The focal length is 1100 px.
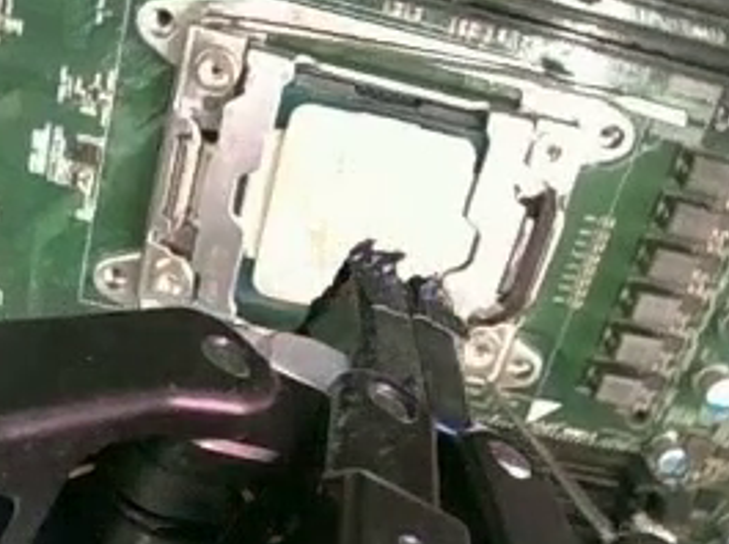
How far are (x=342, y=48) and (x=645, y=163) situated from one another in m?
0.068

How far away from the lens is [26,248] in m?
0.235

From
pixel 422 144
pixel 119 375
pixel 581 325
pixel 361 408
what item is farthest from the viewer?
pixel 581 325

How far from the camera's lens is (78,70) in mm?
220

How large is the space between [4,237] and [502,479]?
14.9 centimetres

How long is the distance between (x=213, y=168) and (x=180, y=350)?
0.395 ft

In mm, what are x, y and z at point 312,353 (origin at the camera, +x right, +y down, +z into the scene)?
(-6, 10, 134)

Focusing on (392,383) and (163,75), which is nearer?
(392,383)

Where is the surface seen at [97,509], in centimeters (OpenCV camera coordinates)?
(-2.6, 2.3, 10.5)

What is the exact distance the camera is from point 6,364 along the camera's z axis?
0.297 ft

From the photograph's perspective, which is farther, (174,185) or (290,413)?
(174,185)

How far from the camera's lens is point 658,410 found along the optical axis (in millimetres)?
259

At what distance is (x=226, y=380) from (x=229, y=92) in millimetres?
122

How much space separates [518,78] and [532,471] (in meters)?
0.116

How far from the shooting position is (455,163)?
22.4cm

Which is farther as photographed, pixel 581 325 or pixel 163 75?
pixel 581 325

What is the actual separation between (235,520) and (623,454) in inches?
6.66

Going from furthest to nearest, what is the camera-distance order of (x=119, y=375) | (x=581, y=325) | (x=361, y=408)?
(x=581, y=325) > (x=361, y=408) > (x=119, y=375)

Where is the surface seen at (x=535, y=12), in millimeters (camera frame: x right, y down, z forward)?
(33, -50, 220)

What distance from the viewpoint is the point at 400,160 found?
0.223 metres

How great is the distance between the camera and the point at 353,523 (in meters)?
0.090

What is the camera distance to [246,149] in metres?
0.221

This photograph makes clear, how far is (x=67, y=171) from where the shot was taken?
0.228 metres
